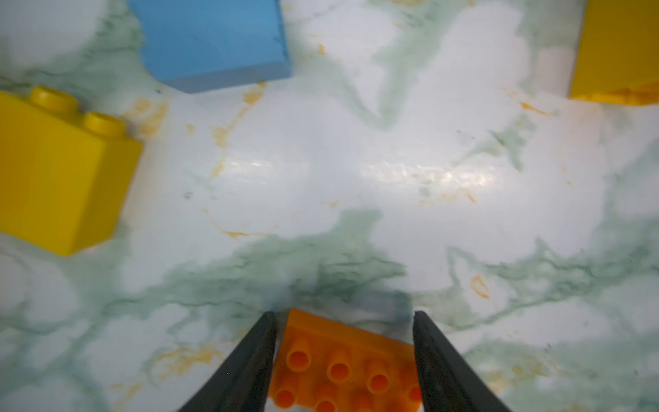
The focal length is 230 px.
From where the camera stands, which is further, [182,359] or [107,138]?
[182,359]

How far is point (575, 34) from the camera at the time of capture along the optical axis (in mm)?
87

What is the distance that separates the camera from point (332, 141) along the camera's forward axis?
0.087 metres

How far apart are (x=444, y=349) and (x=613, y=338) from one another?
0.104m

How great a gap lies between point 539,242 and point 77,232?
17.0cm

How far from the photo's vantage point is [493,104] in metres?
0.089

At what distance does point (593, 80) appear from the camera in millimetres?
83

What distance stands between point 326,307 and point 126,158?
0.294 ft

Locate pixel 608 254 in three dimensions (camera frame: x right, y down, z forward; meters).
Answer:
(0.118, 0.025, 0.101)

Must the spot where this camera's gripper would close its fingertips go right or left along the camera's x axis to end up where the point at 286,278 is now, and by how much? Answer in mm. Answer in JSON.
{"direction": "left", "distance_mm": 22}

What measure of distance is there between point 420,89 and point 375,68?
1.8cm

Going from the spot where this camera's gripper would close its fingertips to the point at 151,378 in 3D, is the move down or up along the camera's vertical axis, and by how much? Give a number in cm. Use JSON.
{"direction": "down", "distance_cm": 2.3}

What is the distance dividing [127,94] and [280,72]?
56mm

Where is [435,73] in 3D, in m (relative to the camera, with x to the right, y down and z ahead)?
(0.035, -0.042, 0.086)

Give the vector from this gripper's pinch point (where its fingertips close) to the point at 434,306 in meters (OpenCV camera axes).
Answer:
(0.041, -0.005, 0.005)

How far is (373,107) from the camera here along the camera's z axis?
8.6 centimetres

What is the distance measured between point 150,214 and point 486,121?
0.133 metres

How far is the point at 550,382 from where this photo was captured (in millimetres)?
110

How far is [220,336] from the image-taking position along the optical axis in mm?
97

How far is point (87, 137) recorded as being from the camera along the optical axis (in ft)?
0.224

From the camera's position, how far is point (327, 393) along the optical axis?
0.084 meters

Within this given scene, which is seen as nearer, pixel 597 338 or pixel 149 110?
pixel 149 110

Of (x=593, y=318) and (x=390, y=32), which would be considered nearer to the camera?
(x=390, y=32)

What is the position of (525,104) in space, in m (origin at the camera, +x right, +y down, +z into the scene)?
(0.072, -0.032, 0.090)

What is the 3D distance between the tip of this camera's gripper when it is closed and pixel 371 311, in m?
0.014
